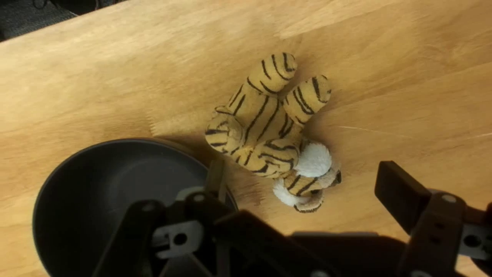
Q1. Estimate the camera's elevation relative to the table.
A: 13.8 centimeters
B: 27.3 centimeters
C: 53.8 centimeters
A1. B

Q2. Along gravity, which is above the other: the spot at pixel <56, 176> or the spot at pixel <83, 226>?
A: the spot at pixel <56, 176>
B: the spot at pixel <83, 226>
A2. A

